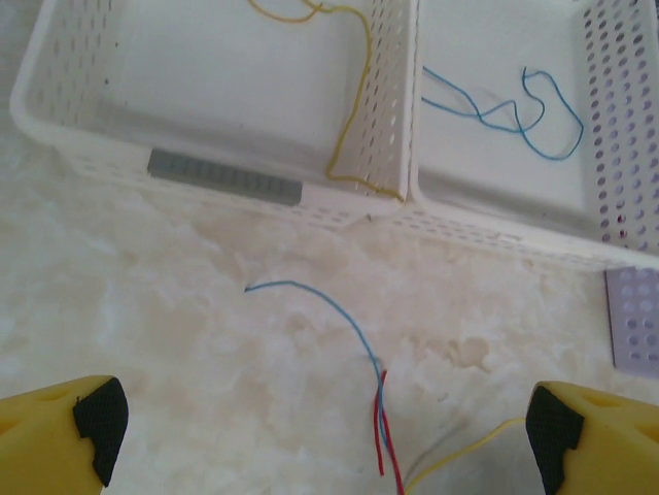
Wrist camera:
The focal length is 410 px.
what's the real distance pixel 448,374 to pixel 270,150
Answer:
22.5 cm
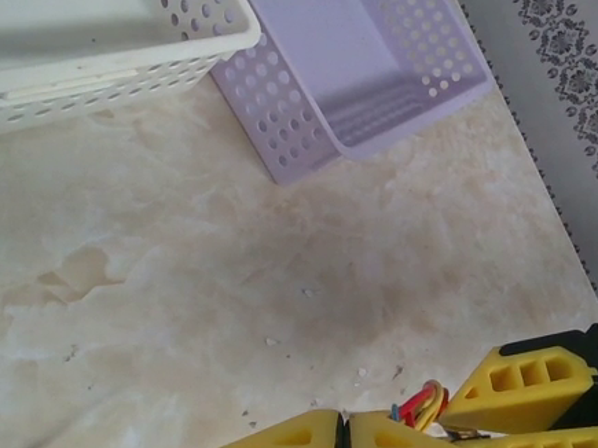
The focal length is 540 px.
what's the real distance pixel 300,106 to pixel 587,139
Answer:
52.2 cm
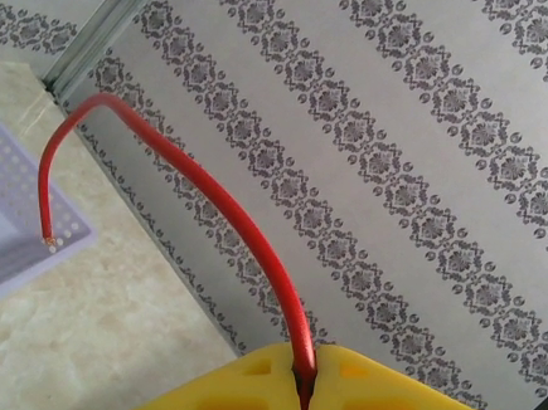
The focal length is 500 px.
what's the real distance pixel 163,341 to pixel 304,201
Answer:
28.3 cm
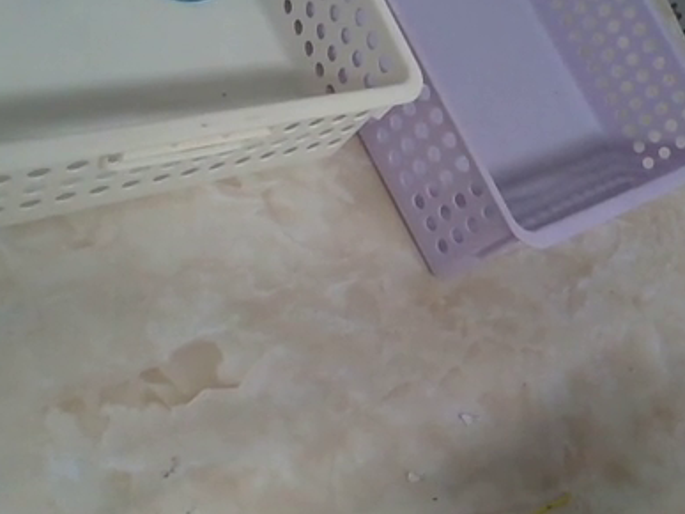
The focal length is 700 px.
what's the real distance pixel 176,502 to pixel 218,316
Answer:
9.0 cm
